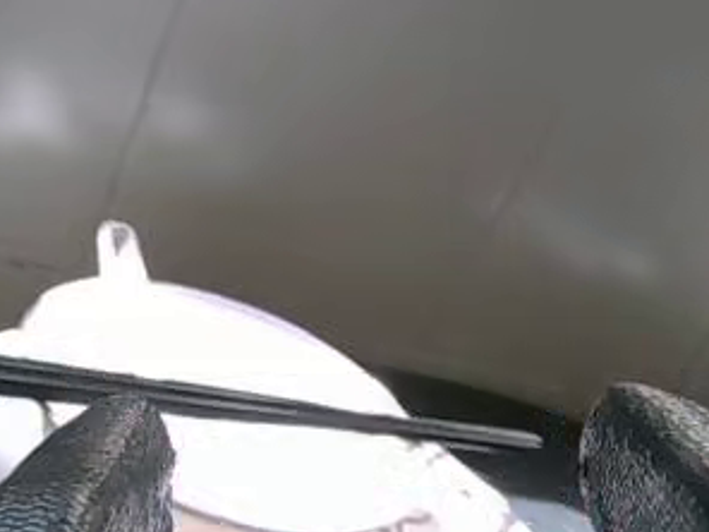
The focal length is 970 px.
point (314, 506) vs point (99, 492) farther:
point (314, 506)
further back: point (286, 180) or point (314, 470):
point (286, 180)
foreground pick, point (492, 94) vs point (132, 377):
point (132, 377)
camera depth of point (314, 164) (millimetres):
465
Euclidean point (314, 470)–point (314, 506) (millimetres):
20
